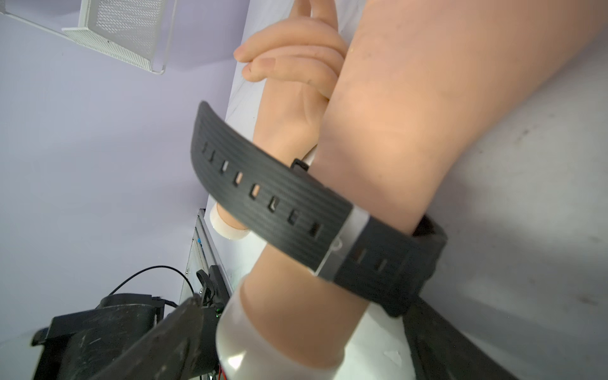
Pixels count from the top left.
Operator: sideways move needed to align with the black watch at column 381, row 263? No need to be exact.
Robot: right 1 inch
